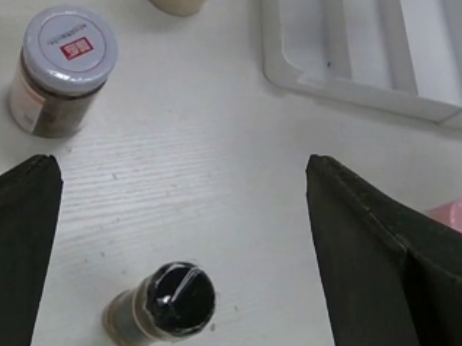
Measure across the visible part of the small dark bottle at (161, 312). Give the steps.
True span ~ 3.6 cm
Edges: (144, 279), (175, 340)
Apparent span = sqrt((175 - 144)**2 + (340 - 279)**2) = 68 px
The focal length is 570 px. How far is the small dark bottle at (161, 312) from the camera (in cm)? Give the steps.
Depth = focal length * true span / apparent span = 570 * 3.6 / 68 = 30.2 cm
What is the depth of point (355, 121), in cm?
56.7
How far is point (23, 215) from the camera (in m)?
0.116
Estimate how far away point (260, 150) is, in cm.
50.7
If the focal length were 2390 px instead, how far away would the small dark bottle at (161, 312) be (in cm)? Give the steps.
Depth = focal length * true span / apparent span = 2390 * 3.6 / 68 = 126.5 cm
